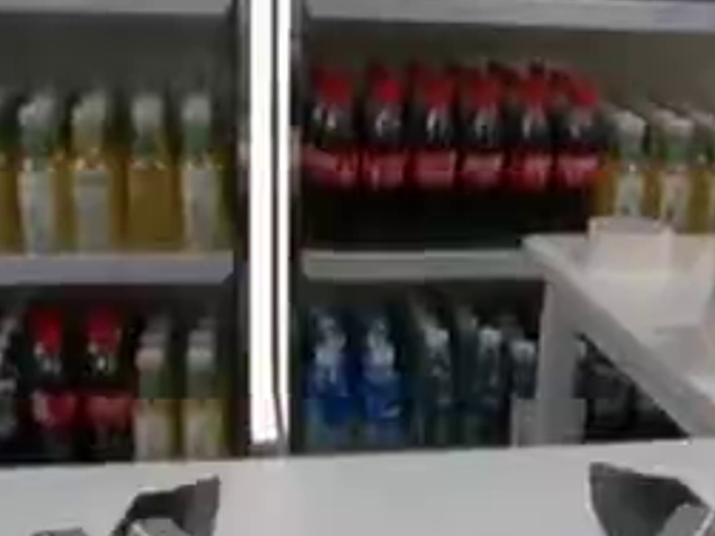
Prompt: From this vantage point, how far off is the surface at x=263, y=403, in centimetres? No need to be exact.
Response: 126cm

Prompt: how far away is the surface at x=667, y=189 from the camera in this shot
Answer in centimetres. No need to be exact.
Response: 139cm

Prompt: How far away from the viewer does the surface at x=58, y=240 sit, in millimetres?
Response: 1298mm

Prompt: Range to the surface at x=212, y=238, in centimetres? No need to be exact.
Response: 132cm

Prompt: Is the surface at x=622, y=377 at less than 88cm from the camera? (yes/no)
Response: no

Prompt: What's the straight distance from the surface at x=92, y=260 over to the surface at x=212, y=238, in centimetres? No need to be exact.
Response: 16cm

